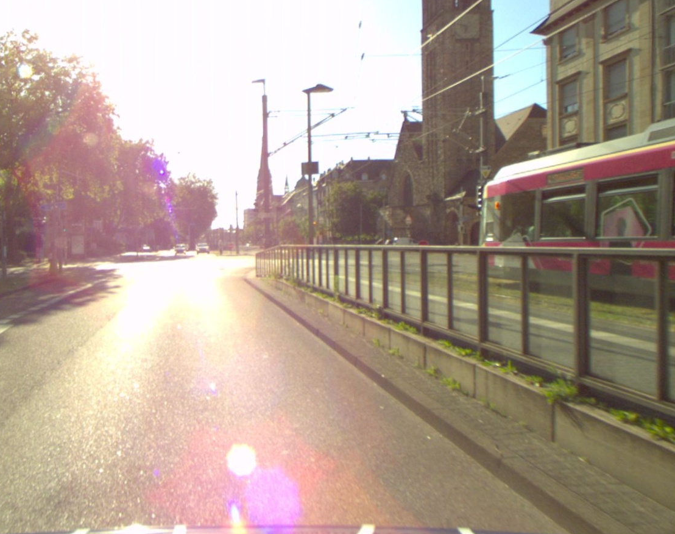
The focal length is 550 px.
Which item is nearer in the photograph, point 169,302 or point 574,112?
point 169,302

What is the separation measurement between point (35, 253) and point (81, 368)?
52.3 meters

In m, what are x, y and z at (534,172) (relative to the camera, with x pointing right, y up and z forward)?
(4.45, 2.35, 15.53)

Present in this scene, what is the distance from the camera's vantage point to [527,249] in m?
15.4

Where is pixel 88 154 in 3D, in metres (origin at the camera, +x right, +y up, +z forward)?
(-17.76, 7.98, 36.00)

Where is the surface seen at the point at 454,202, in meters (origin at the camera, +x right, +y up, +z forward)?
(13.85, 8.67, 80.72)

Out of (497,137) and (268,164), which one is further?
(497,137)

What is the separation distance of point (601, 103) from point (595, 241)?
27489 mm

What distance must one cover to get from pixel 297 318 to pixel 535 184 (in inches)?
299

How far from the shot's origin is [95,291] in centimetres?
1671

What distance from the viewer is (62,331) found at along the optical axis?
939 centimetres

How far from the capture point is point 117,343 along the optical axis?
8.40m

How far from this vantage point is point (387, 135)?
84.6 ft

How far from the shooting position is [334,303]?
9.80 meters

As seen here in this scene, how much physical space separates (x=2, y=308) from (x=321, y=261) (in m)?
8.35

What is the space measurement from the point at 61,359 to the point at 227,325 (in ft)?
11.9

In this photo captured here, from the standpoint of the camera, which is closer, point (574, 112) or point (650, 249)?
point (650, 249)

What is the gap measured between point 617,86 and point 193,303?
31.6 m

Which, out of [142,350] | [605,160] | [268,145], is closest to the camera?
[142,350]

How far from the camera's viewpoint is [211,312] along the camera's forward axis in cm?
1197

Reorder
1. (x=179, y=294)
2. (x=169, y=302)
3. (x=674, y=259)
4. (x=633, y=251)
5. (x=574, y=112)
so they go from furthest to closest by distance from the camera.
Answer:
(x=574, y=112) → (x=179, y=294) → (x=169, y=302) → (x=633, y=251) → (x=674, y=259)

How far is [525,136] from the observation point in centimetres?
8740

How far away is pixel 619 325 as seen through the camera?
416 inches
